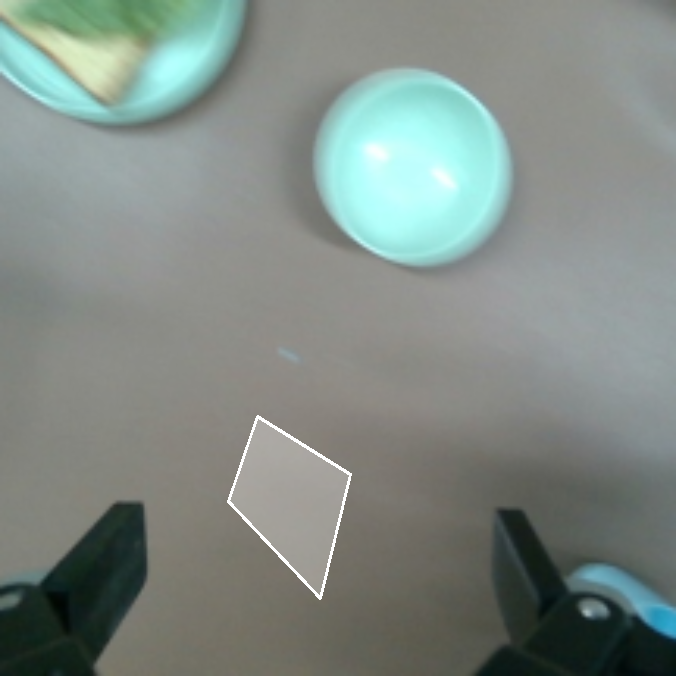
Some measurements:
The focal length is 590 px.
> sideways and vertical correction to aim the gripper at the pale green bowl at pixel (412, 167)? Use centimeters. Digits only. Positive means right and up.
5.4, 15.4
